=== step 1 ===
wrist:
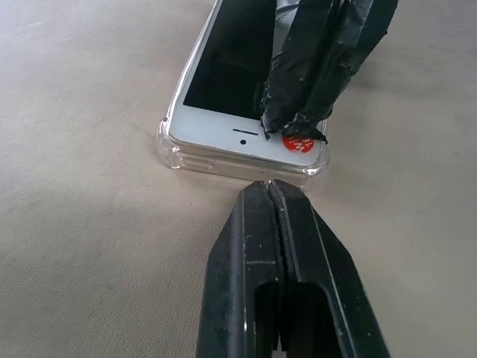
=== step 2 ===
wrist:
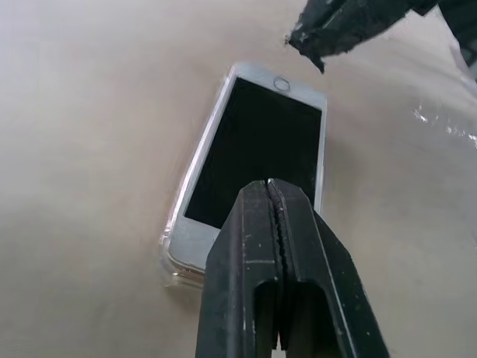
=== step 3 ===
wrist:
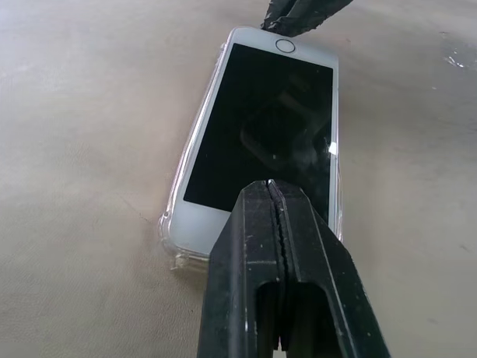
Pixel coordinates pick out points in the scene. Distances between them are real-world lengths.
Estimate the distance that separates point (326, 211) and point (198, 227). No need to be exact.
Looks like 2 inches.
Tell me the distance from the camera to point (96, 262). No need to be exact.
Roughly 4 inches from the viewpoint.
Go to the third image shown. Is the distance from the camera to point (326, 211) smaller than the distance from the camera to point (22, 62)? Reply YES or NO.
YES.
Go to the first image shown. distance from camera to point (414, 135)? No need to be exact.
5 inches.
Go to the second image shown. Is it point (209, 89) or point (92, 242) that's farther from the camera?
Probably point (209, 89).
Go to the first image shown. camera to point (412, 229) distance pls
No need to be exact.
Close to 4 inches.
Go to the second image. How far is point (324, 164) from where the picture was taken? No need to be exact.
7 inches, roughly.
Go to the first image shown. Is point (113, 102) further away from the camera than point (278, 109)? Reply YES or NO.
YES.
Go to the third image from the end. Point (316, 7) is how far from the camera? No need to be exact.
Close to 3 inches.
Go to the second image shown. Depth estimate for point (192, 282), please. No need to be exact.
Looks like 4 inches.
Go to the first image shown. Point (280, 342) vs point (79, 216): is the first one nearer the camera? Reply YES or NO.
YES.
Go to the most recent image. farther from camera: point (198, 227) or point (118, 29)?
Point (118, 29) is more distant.
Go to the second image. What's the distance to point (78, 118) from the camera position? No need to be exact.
Approximately 5 inches.
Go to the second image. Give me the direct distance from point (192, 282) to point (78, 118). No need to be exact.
That's roughly 4 inches.
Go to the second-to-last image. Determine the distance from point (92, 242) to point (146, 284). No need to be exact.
Around 1 inch, point to point.
